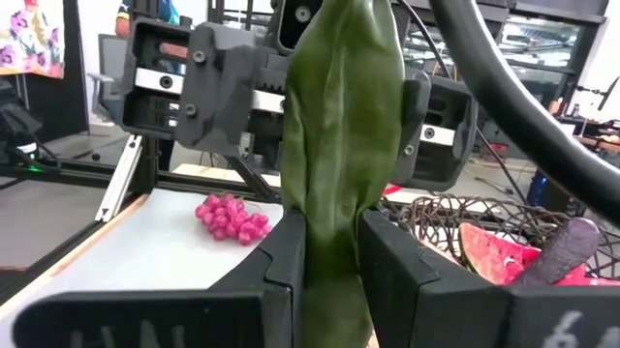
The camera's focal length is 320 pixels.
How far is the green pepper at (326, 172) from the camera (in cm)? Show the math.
Physical size ≈ 3.4 cm
Opposite edges: (282, 170), (389, 176)
Apparent size = √((389 - 282)² + (176 - 170)²) = 107 px
Distance from the camera = focal length × physical size / apparent size = 320 × 3.4 / 107 = 10.2 cm
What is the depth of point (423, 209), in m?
0.417
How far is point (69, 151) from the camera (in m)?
2.766
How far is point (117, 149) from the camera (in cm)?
302.0
